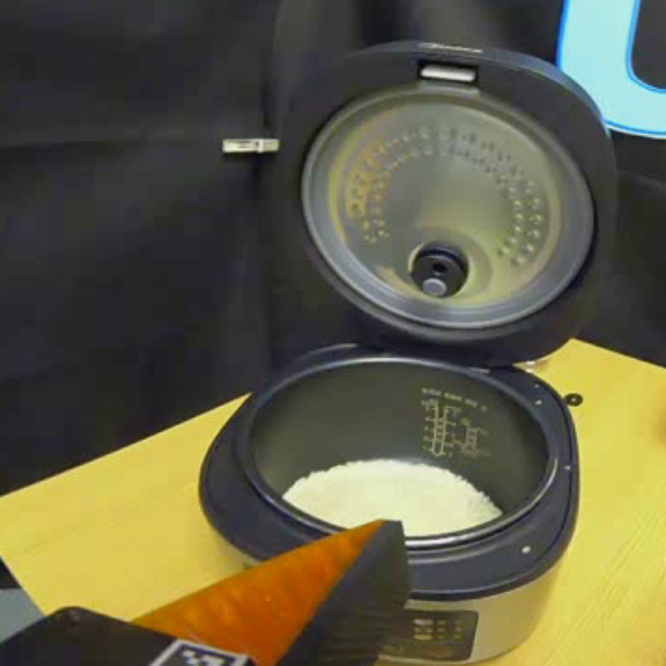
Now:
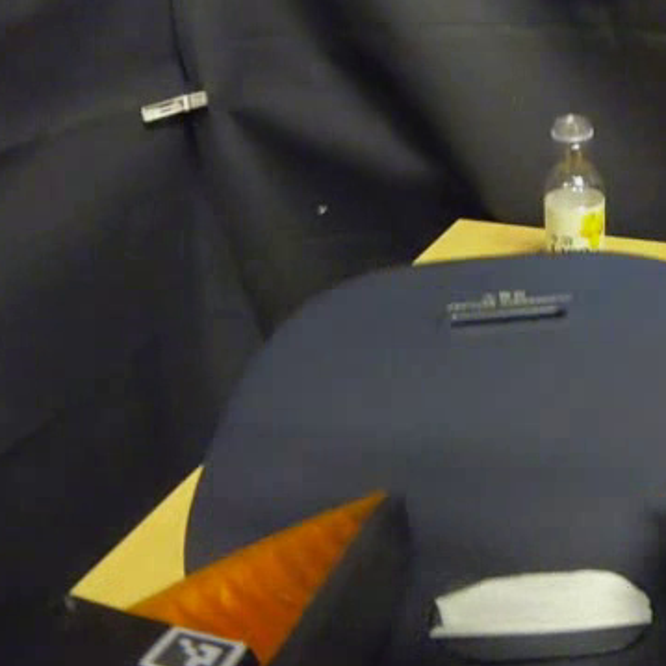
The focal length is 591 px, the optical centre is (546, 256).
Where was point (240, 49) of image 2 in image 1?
[312, 112]
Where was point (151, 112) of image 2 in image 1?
[231, 145]
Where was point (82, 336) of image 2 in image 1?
[118, 307]
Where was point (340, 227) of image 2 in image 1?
hidden
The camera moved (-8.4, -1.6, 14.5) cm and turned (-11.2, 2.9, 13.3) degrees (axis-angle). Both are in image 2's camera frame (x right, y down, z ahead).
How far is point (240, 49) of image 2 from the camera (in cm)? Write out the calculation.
In image 1: (312, 112)
Lens distortion: too large to triangulate
Depth by eye: about 71.6 cm
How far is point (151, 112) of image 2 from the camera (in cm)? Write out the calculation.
In image 1: (231, 145)
Lens distortion: too large to triangulate
Depth by eye: about 65.9 cm
